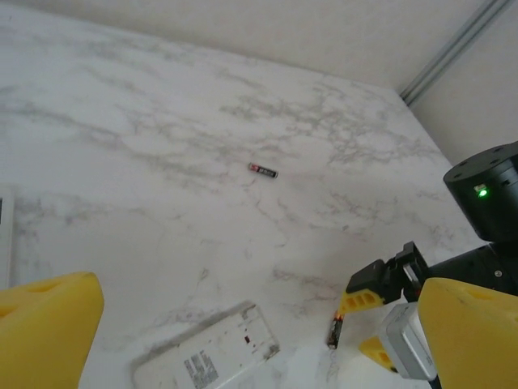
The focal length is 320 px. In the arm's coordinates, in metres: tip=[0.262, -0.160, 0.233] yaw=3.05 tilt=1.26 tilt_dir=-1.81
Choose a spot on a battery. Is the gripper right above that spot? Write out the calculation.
Battery: at (333, 331)
Going straight down, the gripper lands: below the picture
Error right in the picture ≈ 0.181 m
Error up in the picture ≈ 0.072 m
Picture right, in the arm's axes = (cos(yaw), sin(yaw)) = (cos(3.05), sin(3.05)) = (-0.996, 0.091)
Picture up, in the arm's axes = (-sin(yaw), cos(yaw)) = (-0.091, -0.996)
Move = error right × picture right + error up × picture up = 0.181 × (-0.996, 0.091) + 0.072 × (-0.091, -0.996) = (-0.187, -0.055) m
New position = tip + move = (0.262, -0.160) + (-0.187, -0.055) = (0.075, -0.215) m
Distance to move = √((-0.187)² + (-0.055)²) = 0.195 m
Lined up (within 0.02 m)? 0.195 ≥ 0.02, so no
